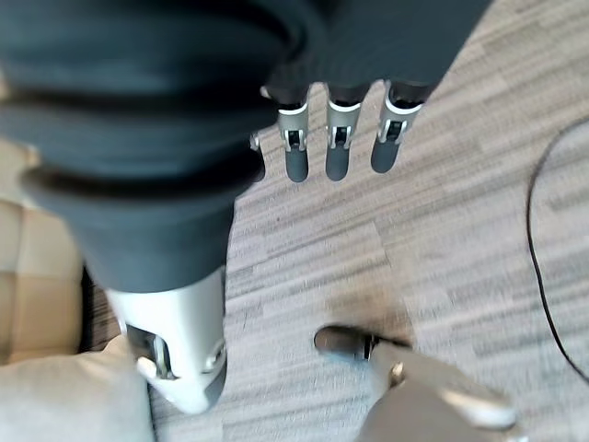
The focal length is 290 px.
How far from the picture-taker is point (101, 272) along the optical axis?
0.079 metres

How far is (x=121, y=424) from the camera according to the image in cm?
64.2

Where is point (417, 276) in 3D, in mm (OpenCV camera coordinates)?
(283, 86, 606)

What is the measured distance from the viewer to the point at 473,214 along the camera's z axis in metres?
0.596

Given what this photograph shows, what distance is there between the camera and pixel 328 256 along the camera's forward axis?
0.677 meters

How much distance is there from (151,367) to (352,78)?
130 millimetres

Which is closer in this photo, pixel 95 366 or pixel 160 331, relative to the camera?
pixel 160 331

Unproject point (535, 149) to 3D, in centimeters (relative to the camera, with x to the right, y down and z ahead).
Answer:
(50.7, -17.1, 58.1)

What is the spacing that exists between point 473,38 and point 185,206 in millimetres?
898

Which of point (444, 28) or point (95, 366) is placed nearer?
point (444, 28)

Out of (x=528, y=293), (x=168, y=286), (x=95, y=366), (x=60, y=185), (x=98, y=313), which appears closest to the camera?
(x=60, y=185)

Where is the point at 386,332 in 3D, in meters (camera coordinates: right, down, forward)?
(0.218, 0.201, 0.602)

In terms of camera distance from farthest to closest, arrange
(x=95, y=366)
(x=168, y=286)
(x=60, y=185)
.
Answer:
1. (x=95, y=366)
2. (x=168, y=286)
3. (x=60, y=185)

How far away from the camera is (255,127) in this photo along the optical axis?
6.5 cm

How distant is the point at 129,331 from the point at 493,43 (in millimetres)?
900

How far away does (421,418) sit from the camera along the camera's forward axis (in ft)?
0.840

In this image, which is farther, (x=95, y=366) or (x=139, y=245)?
(x=95, y=366)

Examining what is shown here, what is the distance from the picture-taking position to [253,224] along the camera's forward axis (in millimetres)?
768

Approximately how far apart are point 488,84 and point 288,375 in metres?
0.779

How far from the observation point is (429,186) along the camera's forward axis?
63.6 centimetres

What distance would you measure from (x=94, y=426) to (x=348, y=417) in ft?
1.713

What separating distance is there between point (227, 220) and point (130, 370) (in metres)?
0.809

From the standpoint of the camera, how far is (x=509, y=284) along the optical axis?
55.1 cm
